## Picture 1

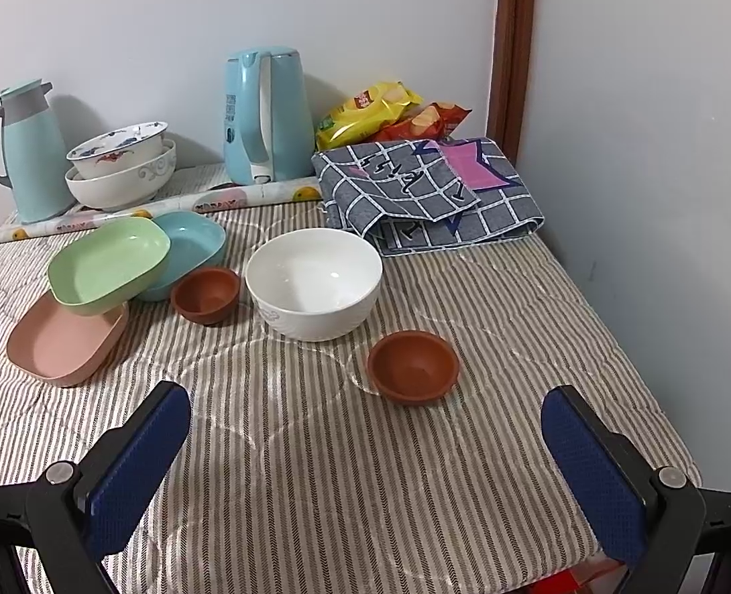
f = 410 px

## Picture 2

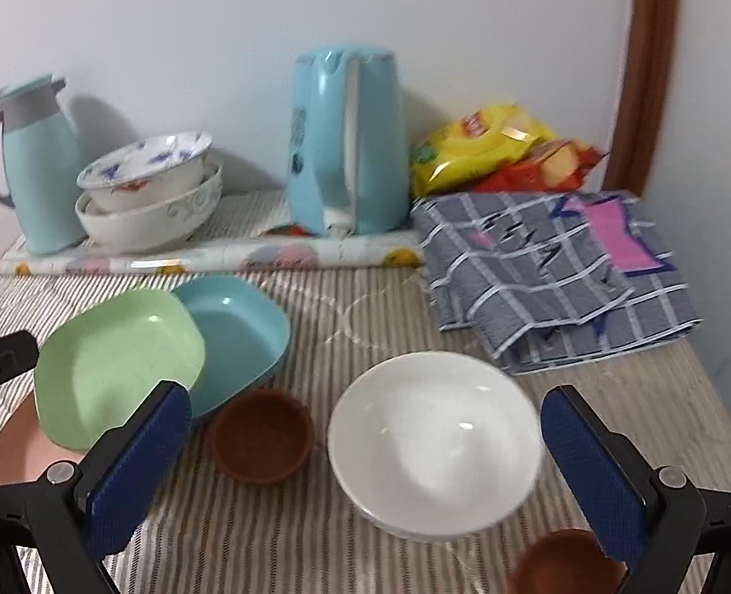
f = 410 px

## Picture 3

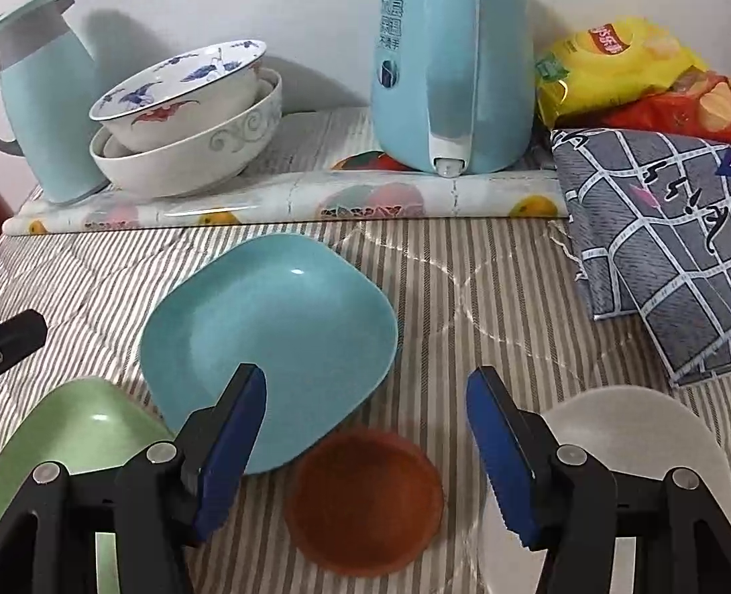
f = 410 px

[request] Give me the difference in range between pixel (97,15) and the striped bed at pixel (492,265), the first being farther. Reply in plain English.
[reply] I'd say 5.4 cm.
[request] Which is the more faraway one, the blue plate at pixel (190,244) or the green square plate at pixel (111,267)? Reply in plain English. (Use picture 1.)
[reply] The blue plate is the more distant one.
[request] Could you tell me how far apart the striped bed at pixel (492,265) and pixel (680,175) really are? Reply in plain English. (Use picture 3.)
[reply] Somewhere around 16.1 cm.
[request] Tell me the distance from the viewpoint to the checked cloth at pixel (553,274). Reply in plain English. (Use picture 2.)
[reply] It's about 35.5 cm away.
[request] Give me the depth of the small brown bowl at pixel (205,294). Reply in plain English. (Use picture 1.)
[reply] Somewhere near 40.6 cm.
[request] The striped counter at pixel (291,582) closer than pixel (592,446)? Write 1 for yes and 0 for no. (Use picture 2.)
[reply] 0
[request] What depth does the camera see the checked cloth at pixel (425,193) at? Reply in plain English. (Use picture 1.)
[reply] Close to 51.2 cm.
